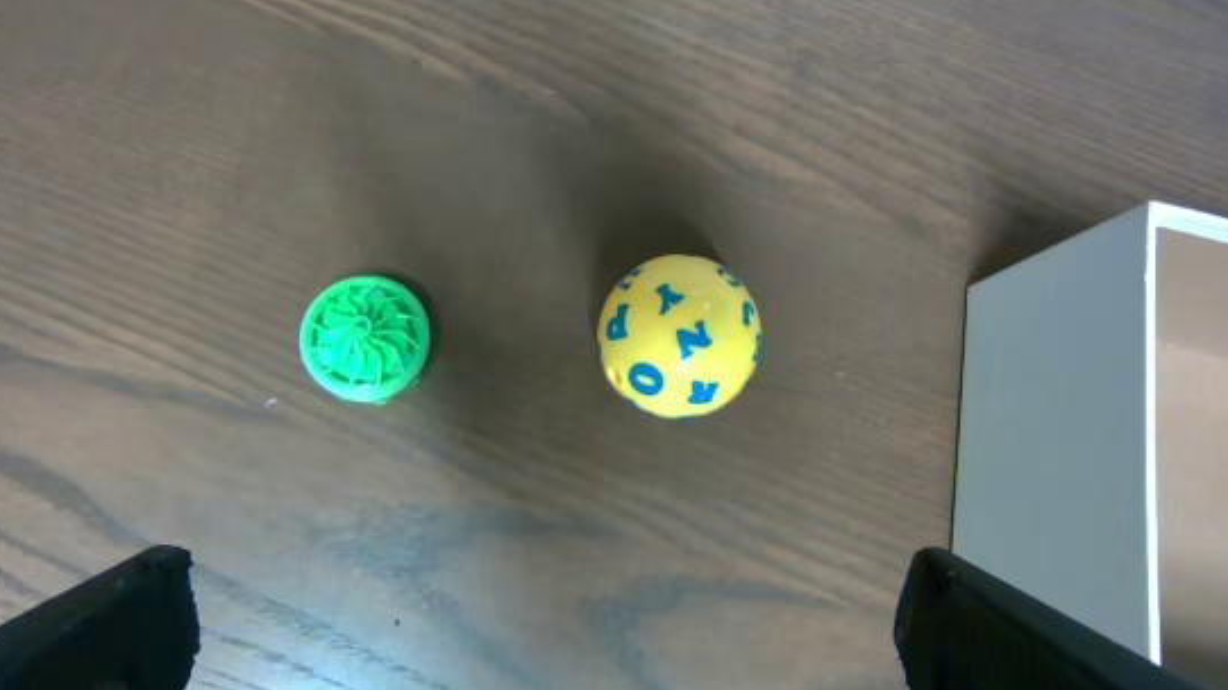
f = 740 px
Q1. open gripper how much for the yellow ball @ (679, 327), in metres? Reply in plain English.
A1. In reality, the yellow ball @ (679, 327) is 0.061 metres wide.

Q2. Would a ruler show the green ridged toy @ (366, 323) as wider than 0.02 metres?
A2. Yes

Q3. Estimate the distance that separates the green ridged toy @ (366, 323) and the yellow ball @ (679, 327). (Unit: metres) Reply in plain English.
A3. Measured point to point, the green ridged toy @ (366, 323) and the yellow ball @ (679, 327) are 0.123 metres apart.

